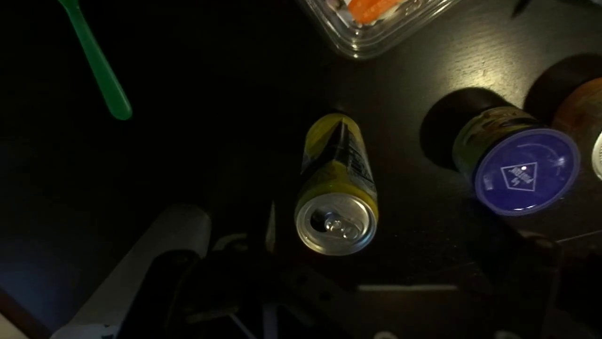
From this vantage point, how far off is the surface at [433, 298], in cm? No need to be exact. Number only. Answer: 9
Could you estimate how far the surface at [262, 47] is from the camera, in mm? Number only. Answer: 312
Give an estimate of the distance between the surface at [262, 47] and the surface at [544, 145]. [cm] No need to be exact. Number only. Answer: 26
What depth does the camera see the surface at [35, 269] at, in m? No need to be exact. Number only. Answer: 0.45
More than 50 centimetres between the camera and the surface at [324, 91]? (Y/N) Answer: N
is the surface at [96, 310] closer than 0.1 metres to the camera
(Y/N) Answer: N
